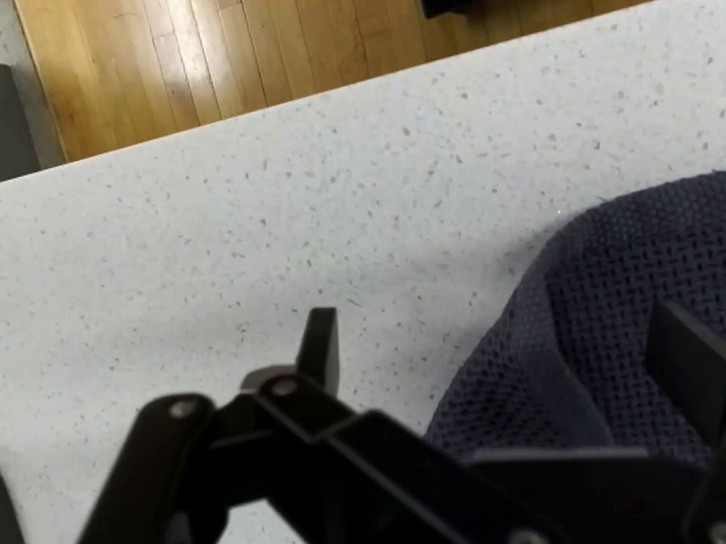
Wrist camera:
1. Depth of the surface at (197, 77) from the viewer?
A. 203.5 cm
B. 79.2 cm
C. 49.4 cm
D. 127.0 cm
D
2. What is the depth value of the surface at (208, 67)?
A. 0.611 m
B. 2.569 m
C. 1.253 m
C
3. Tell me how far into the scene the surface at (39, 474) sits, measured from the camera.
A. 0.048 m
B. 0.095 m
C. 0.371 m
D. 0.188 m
C
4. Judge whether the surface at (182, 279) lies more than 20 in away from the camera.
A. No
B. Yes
A
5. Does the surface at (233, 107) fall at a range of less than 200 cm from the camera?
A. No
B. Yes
B
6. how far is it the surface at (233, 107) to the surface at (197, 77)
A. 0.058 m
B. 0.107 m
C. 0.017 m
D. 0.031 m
B
